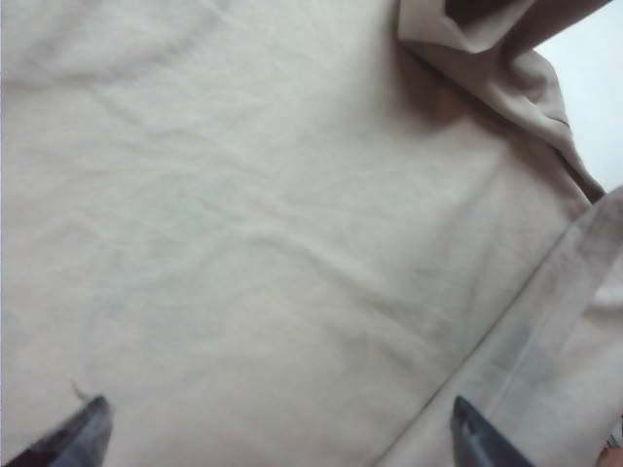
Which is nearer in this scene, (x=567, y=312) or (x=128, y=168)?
(x=128, y=168)

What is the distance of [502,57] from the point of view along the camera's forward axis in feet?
0.888

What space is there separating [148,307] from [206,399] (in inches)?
1.83

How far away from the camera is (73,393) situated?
16.8cm

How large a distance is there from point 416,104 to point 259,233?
13.0cm

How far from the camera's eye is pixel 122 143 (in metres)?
0.191

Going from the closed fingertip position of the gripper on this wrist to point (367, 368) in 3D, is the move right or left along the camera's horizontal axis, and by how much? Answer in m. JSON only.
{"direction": "right", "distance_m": 0.034}

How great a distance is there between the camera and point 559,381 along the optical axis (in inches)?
11.59

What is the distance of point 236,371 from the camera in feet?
0.649

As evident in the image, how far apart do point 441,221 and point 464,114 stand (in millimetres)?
74

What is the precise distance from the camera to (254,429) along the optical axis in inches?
7.78

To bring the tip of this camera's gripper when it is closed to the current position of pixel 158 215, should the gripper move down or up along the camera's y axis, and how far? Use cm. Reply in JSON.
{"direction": "up", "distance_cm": 4.6}

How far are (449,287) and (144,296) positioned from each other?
0.169 metres

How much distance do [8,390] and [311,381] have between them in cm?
12.2

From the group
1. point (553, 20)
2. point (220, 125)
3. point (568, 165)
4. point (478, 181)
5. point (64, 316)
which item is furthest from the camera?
point (568, 165)

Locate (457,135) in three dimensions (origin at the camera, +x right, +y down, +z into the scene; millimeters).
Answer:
(86, -62, 279)

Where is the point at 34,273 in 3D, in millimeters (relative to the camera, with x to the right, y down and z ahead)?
(-108, 15, 169)

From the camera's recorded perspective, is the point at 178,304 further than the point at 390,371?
No

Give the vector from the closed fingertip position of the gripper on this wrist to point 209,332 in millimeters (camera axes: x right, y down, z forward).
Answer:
(-39, 5, 100)

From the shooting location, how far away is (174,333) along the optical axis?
188 millimetres

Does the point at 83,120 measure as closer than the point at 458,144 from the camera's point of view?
Yes

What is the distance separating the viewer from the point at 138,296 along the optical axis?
0.184m

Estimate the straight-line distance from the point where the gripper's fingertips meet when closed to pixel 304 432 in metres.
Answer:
0.126

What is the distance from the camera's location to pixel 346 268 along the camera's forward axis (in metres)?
0.231

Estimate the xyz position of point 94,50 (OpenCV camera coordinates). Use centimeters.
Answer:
(-9.7, -7.9, 19.1)

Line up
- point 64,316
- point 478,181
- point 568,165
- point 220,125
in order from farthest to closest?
point 568,165, point 478,181, point 220,125, point 64,316

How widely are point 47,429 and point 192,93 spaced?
0.151 meters
